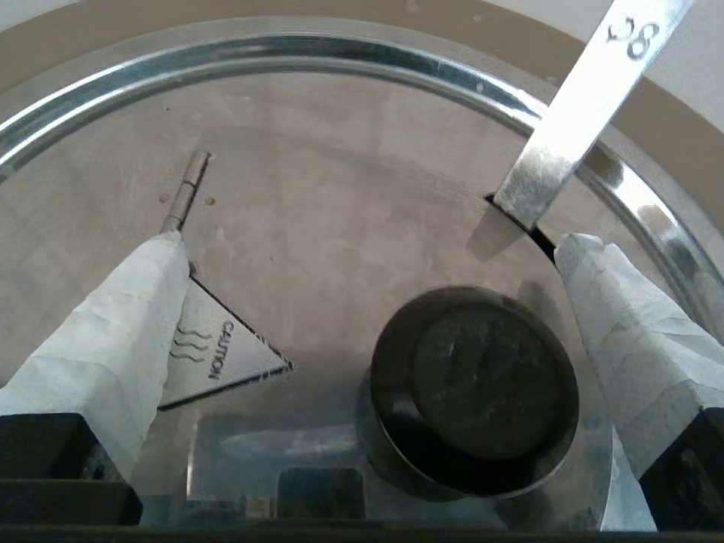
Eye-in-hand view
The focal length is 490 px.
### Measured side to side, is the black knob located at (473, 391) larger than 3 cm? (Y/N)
Y

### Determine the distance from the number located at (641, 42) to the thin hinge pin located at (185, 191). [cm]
~12.5 cm

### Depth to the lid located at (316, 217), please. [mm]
144 mm from the camera.

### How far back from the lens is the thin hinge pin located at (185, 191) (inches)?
Looks like 5.7 in.

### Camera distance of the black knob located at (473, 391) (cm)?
Roughly 9.9 cm from the viewpoint.

